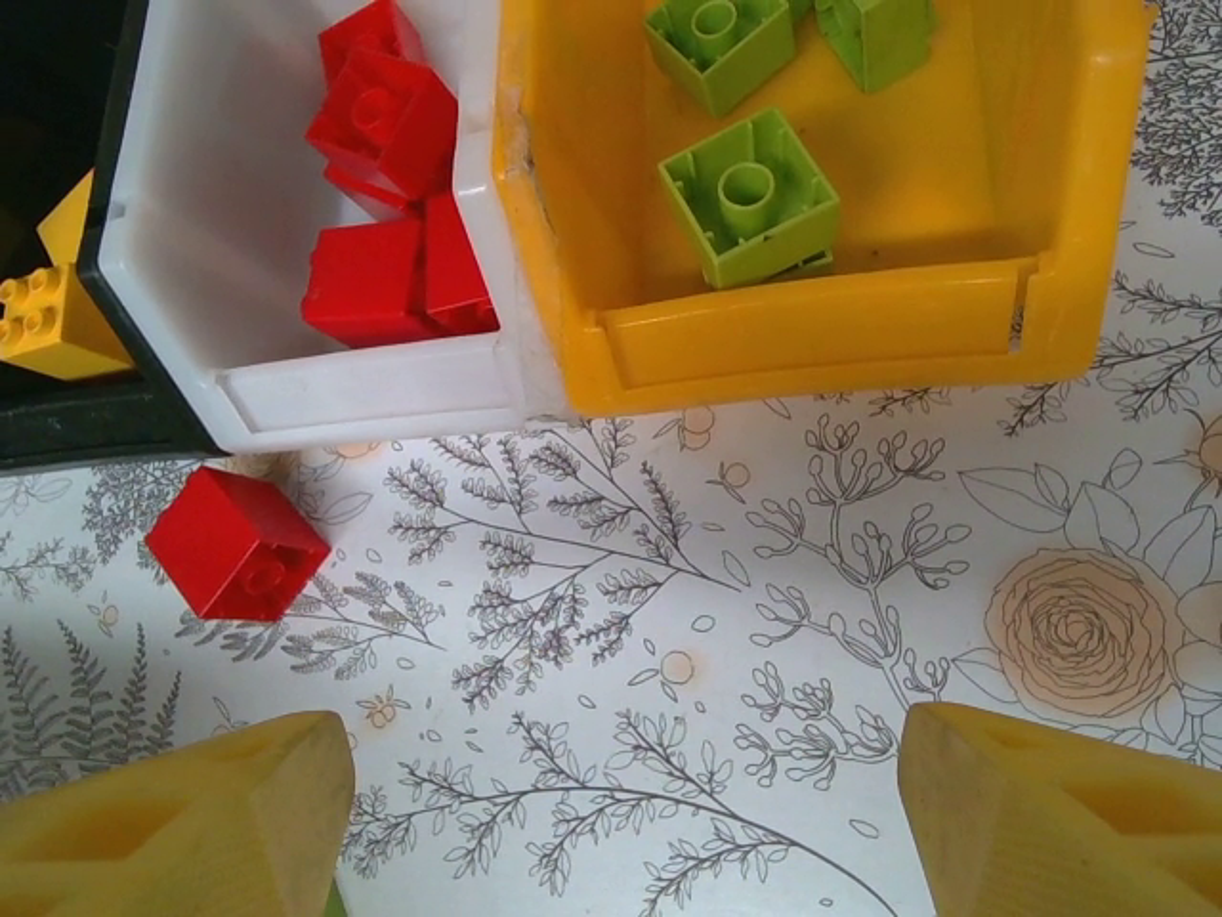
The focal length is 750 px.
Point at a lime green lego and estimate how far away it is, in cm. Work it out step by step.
Pixel: (718, 48)
Endpoints: (655, 58), (793, 58)
Size in pixels = 793 - 655 = 138 px
True size ≈ 4.1 cm
Depth = focal length * true size / size in pixels = 750 * 4.1 / 138 = 22.3 cm
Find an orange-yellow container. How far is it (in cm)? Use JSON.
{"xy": [978, 172], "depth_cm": 20.1}
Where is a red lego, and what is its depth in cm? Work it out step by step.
Pixel: (239, 553)
Endpoints: (172, 503), (296, 596)
Size in pixels = sqrt((296 - 172)^2 + (596 - 503)^2) = 155 px
True size ≈ 4.8 cm
Depth = focal length * true size / size in pixels = 750 * 4.8 / 155 = 23.2 cm
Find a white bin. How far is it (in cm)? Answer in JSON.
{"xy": [222, 201], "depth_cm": 22.8}
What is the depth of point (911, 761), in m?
0.092
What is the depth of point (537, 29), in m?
0.166
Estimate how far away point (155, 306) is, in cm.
20.6
